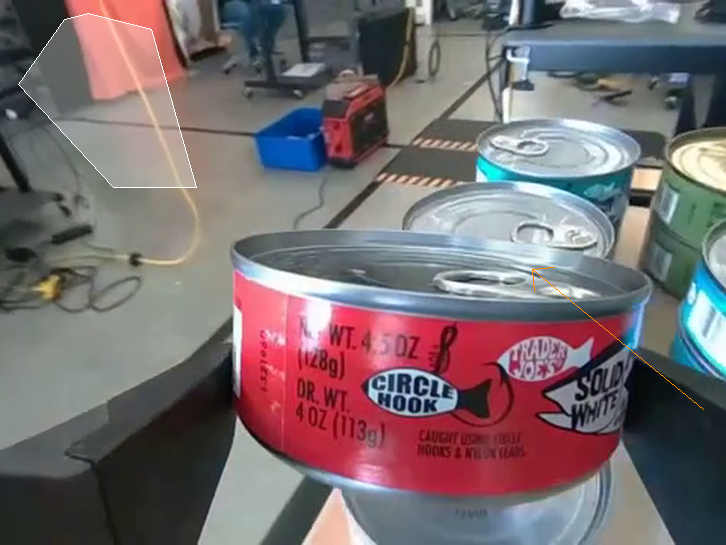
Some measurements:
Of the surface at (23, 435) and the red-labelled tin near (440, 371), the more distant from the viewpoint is the surface at (23, 435).
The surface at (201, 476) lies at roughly 0.09 meters from the camera.
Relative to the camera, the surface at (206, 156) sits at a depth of 3.30 meters.
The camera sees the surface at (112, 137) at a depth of 3.86 meters.
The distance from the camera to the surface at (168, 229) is 2.53 meters.
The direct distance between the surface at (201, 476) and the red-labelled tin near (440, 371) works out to 0.05 meters.
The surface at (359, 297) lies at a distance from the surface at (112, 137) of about 4.38 meters.
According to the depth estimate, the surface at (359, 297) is 0.07 meters from the camera.
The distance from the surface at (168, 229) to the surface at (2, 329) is 0.83 meters.
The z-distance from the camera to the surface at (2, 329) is 2.00 meters.
